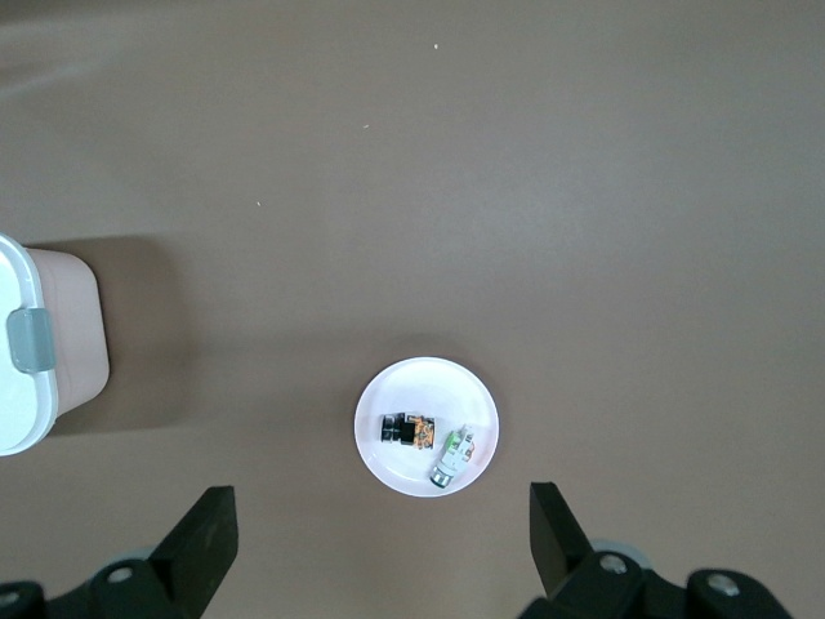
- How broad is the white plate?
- 184 mm.
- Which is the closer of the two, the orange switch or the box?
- The box.
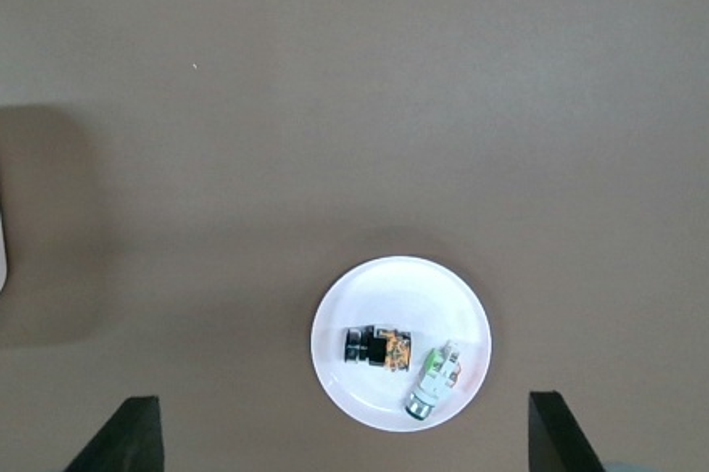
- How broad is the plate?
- 185 mm.
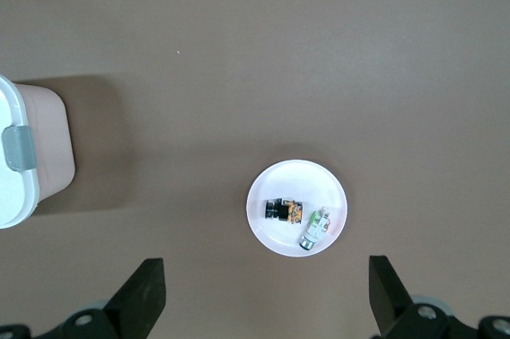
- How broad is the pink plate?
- 187 mm.
